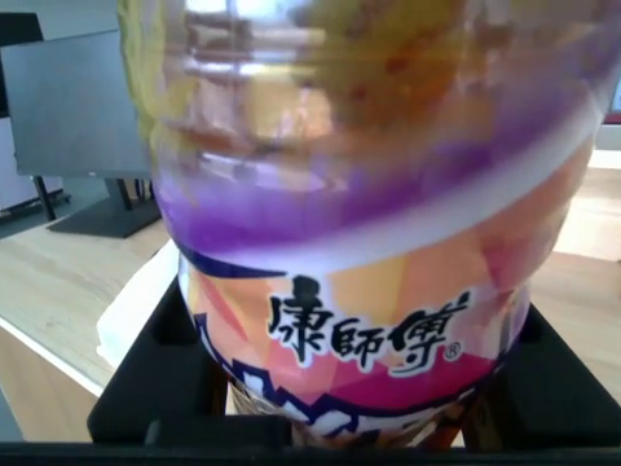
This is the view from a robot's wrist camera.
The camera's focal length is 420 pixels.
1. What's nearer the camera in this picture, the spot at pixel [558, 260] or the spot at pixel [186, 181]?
The spot at pixel [186, 181].
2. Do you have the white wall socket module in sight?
No.
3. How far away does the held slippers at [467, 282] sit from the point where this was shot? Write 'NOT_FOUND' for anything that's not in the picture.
NOT_FOUND
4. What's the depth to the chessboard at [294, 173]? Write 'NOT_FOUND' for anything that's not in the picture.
NOT_FOUND
